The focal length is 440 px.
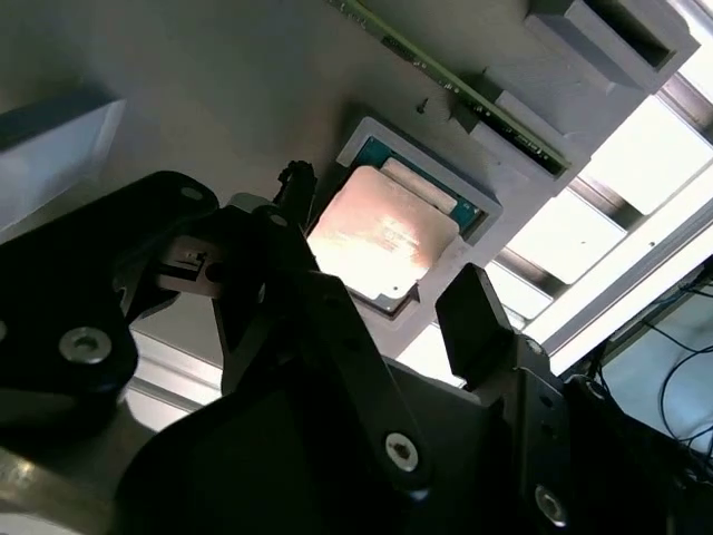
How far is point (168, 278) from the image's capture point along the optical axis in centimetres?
9.9

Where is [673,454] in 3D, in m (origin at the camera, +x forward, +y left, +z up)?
(1.415, -1.033, -0.617)

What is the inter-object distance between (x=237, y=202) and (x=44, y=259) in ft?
0.175

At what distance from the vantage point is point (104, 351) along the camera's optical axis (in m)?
0.063

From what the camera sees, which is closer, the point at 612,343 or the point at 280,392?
the point at 280,392

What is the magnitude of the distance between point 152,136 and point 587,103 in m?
0.145

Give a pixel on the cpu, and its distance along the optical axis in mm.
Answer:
(379, 236), 151 mm

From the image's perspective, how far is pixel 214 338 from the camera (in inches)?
7.84

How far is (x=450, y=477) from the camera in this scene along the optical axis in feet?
0.234

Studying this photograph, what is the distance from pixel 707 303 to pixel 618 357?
239 millimetres

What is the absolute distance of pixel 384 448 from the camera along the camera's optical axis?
0.064 m

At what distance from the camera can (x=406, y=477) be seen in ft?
0.203

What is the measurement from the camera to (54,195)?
13.7cm

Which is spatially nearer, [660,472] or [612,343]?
[660,472]

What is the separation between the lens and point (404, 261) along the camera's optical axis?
15.7 cm

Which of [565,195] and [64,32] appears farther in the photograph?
[565,195]

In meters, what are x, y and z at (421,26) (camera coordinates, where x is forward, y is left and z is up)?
(0.130, -0.020, 0.071)

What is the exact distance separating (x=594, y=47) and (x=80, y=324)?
0.436 feet
